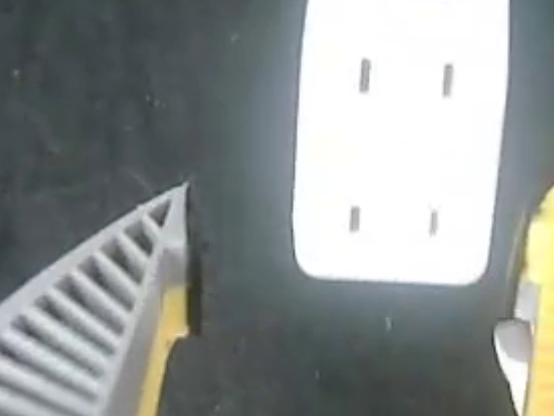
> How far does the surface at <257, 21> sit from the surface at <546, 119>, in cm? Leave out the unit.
4.9
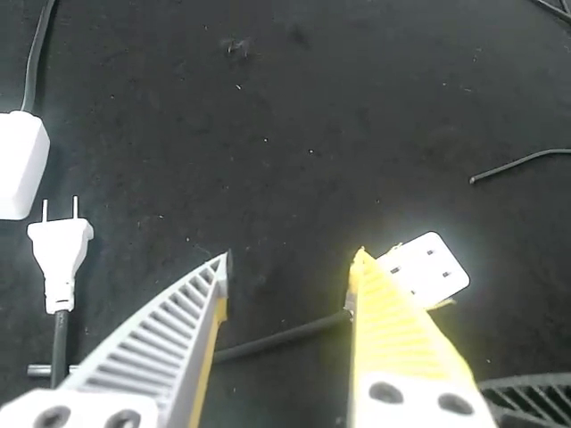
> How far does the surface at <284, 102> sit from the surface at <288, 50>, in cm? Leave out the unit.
5.3
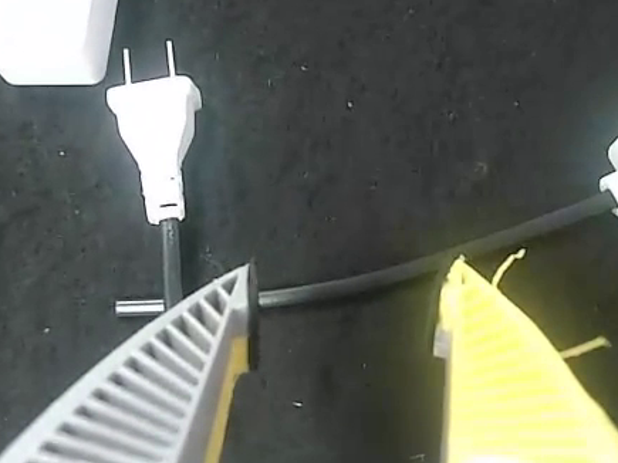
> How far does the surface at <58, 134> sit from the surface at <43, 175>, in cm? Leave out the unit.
1.4
